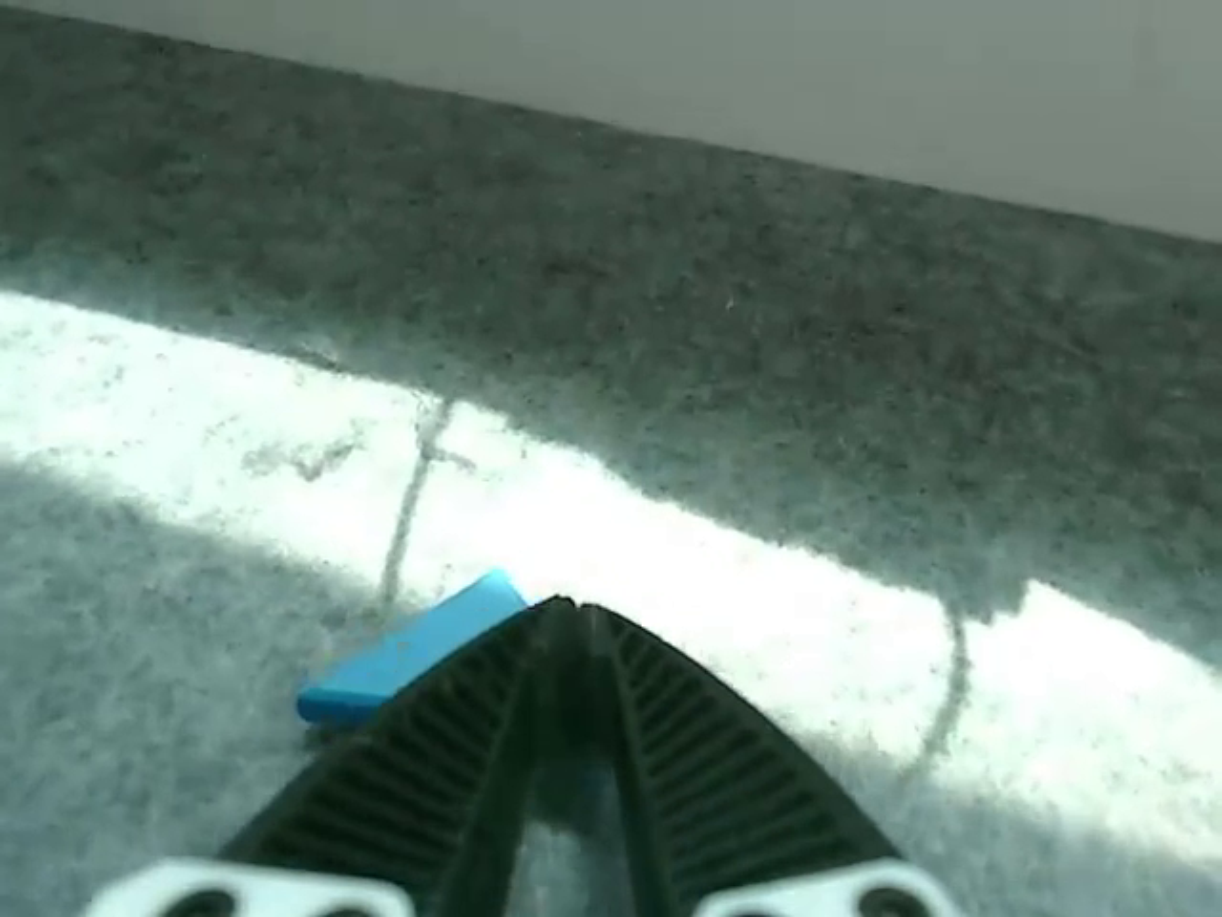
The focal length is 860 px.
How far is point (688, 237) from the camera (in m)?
0.204
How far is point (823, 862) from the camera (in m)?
0.080
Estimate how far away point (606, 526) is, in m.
0.148
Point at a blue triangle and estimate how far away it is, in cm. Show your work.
Location: (367, 679)
Edge pixels: (308, 721), (511, 585)
Span in the image = sqrt((511 - 308)^2 + (721 - 585)^2) = 244 px
Physical span: about 3.4 cm
Depth = focal length * physical span / span in the image = 860 * 3.4 / 244 = 12.0 cm
